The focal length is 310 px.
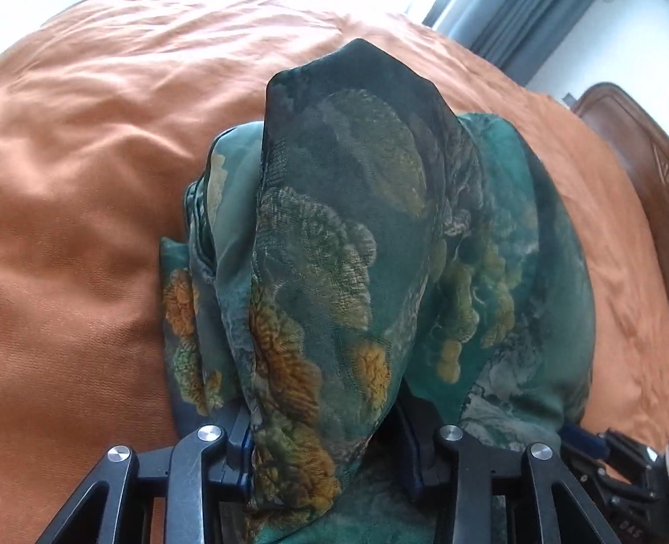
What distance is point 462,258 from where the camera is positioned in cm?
11.0

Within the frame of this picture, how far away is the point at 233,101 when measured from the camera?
0.181 metres

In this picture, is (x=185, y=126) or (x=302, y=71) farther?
(x=185, y=126)

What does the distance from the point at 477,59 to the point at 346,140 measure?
57.94 inches

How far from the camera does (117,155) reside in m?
0.121

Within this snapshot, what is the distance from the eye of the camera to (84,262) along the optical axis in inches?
3.68

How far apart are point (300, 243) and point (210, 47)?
0.920 feet

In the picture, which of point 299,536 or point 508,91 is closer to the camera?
point 299,536

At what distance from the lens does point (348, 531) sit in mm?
65

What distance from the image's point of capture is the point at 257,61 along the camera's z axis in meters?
0.230

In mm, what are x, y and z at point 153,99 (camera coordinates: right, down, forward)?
(-116, -115, 155)

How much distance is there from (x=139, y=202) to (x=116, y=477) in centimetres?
11.0

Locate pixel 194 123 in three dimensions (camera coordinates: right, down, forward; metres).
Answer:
(-0.081, -0.090, 0.156)

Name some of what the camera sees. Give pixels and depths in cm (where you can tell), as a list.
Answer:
- dark green garment (337, 214): 7.4 cm
- orange bed cover (48, 214)

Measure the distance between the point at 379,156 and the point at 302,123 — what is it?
0.072 ft

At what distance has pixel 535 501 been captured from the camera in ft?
0.147

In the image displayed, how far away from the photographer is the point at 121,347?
90mm
